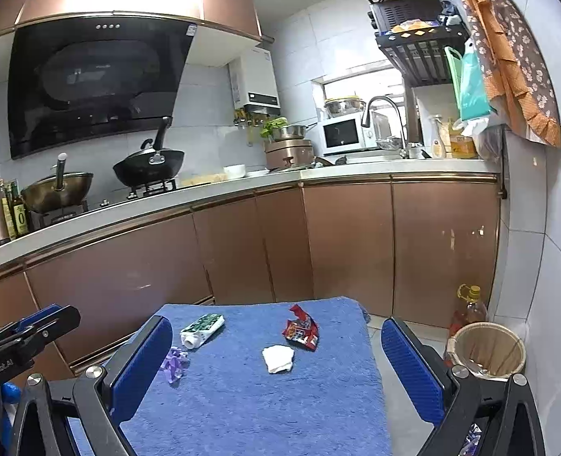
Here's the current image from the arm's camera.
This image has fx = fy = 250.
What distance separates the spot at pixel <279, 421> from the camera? ~0.285 m.
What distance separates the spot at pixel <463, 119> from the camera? ~0.537 m.
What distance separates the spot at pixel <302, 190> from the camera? ~1.221 m.
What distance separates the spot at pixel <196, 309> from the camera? ~0.670 m.
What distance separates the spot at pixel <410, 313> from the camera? ~0.979 m.
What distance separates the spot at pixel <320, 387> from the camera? ~0.342 m.
